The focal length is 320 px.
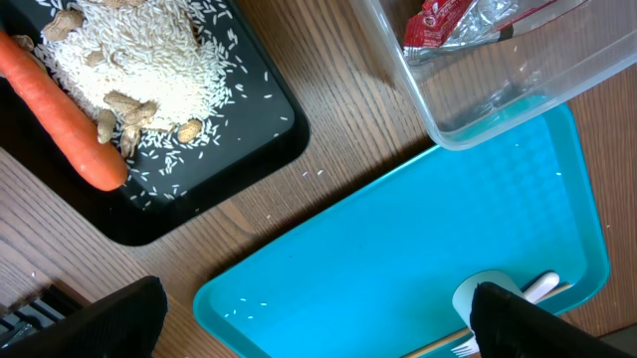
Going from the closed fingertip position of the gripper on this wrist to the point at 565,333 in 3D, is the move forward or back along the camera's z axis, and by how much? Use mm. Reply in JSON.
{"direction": "back", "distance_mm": 32}

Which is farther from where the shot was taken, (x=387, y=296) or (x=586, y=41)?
(x=387, y=296)

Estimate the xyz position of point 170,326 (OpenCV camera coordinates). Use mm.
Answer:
(-169, 167, 365)

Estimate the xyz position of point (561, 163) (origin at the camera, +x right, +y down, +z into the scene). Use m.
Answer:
(0.239, -0.016, 0.316)

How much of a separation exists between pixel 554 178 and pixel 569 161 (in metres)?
0.022

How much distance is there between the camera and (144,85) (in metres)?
0.234

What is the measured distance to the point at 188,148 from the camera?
270 millimetres

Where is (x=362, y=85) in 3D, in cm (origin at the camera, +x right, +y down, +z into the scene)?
(3.5, -7.8, 26.5)

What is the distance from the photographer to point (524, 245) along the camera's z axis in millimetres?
363

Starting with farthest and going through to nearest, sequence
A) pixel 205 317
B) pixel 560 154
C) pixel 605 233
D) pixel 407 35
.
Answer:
pixel 605 233, pixel 205 317, pixel 560 154, pixel 407 35

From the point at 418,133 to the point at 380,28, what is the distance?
15.3cm

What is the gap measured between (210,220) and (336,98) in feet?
0.535

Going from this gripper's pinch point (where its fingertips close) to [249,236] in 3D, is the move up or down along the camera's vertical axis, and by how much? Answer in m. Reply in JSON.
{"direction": "down", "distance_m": 0.022}

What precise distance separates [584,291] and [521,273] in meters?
0.086

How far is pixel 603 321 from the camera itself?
450mm

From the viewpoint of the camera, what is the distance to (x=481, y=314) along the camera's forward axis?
0.091 metres

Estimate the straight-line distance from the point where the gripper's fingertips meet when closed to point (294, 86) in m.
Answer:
0.198

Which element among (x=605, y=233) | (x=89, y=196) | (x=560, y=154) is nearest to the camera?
(x=89, y=196)

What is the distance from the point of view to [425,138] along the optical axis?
0.294 metres

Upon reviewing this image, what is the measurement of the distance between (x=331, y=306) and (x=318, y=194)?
150mm

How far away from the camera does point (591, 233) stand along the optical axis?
0.355 metres

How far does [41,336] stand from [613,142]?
17.07 inches

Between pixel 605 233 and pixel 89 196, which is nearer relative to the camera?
pixel 89 196

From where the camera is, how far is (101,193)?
26.6cm

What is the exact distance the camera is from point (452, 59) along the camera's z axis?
10.25 inches

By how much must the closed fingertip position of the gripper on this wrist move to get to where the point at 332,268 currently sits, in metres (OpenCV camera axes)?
(0.015, 0.061, 0.252)

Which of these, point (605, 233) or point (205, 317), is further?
point (605, 233)
